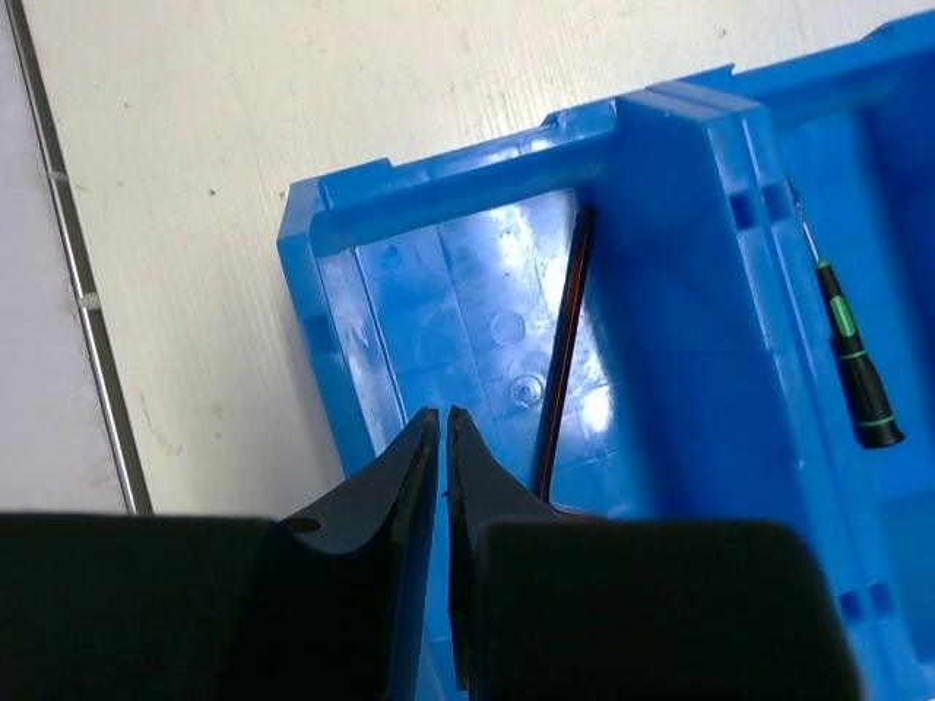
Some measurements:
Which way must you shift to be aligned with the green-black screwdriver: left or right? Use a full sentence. Measured against the claw, the green-black screwdriver lies right.
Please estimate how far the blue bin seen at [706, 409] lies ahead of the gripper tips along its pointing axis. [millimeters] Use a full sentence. Projected onto the approach axis, the distance from the fingertips to the blue bin comes to 54 mm.
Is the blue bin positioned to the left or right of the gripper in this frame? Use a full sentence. Relative to my fingers, the blue bin is on my right.
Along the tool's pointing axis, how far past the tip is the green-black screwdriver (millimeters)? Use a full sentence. Looking down the gripper's axis, the fingertips are behind the green-black screwdriver by 76 mm.
